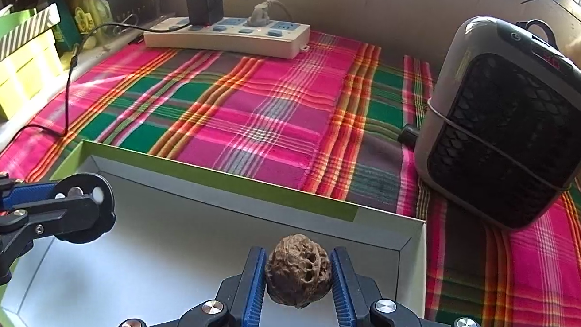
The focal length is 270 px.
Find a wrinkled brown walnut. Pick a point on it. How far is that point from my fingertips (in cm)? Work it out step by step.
Where the fingertips would meet: pixel (297, 261), depth ≈ 12.9 cm
Wrinkled brown walnut: pixel (298, 270), depth ≈ 10.0 cm
Forward = object depth - fingertip depth = 10.0 - 12.9 = -2.9 cm
Right of the fingertips ≈ 0.0 cm
Down from the fingertips ≈ -0.5 cm
Straight-line distance = √(forward² + right² + down²) = √((-2.9)² + 0.0² + (-0.5)²) = 2.9 cm
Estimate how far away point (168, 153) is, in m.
0.199
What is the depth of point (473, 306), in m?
0.134
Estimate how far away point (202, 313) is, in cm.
7.2
